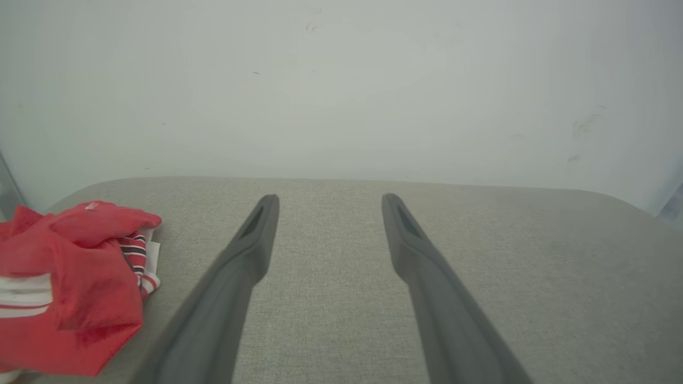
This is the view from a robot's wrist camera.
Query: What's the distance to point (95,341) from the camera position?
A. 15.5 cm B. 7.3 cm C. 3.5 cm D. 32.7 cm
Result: A.
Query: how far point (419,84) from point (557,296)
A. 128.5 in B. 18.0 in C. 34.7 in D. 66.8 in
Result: B.
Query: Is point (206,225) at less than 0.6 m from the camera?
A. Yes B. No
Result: A.
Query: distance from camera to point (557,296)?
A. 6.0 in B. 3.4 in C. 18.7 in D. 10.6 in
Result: D.
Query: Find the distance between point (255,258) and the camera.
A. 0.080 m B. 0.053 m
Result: A.
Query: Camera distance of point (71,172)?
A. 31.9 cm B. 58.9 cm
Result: B.
